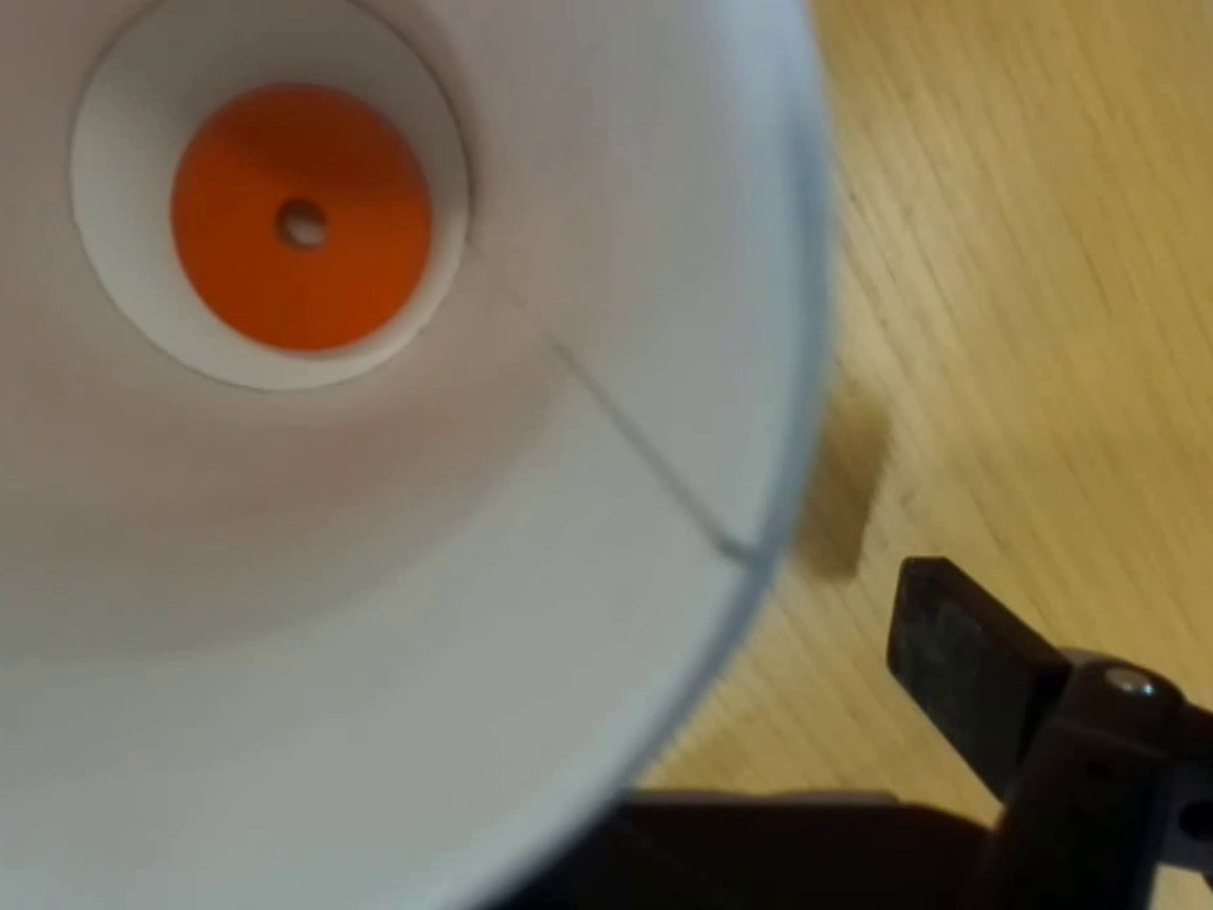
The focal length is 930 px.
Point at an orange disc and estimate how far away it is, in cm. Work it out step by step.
Pixel: (298, 187)
Edges: (300, 85), (300, 349)
Apparent span = 349 − 85 = 264 px
Actual span ≈ 3.8 cm
Distance = focal length × actual span / apparent span = 930 × 3.8 / 264 = 13.4 cm
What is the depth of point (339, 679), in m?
0.08
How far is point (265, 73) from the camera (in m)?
0.13
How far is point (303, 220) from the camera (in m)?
0.14
